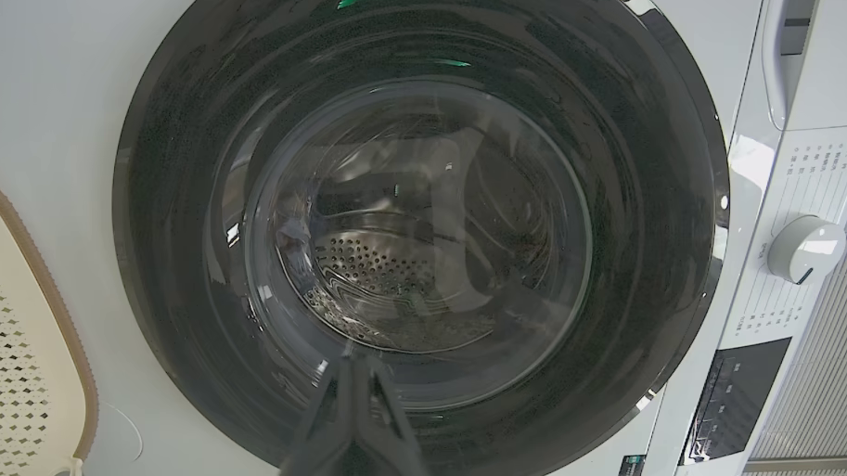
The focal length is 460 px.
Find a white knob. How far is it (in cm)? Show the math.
Position in the image: (805, 250)
Opposite edges: (790, 281), (819, 219)
Size in pixels = √((819 - 790)² + (281 - 219)²) = 68 px
Real size ≈ 4.8 cm
Depth = focal length × real size / size in pixels = 460 × 4.8 / 68 = 32.5 cm
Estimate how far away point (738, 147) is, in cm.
30.5
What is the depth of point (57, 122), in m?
0.343
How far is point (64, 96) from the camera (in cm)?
33.2
